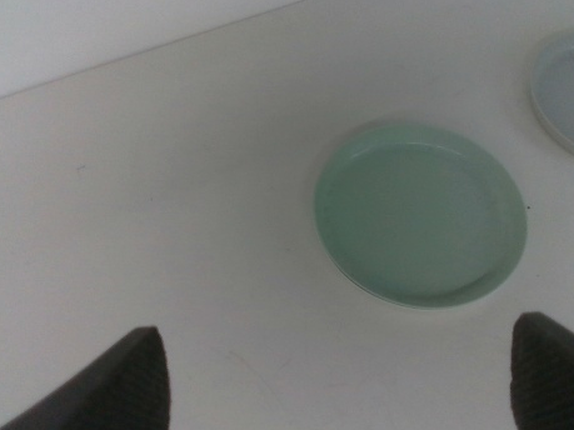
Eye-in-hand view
1. From where this photo was taken, how far away is the green bowl? Answer in a sentence.
Relative to the camera, the green bowl sits at a depth of 52.2 centimeters.
2. What would you say the width of the green bowl is? Answer in a sentence.
The green bowl measures 19.0 centimeters across.
